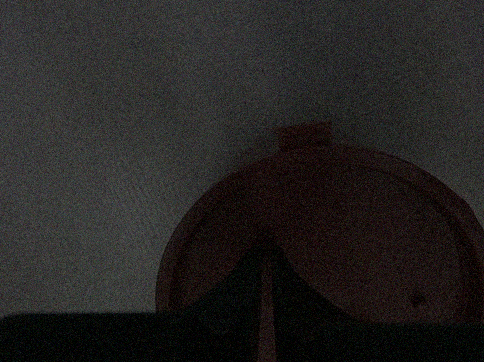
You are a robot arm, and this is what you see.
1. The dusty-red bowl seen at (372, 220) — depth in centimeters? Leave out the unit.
13.9
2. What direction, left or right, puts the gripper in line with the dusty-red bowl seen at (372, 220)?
right
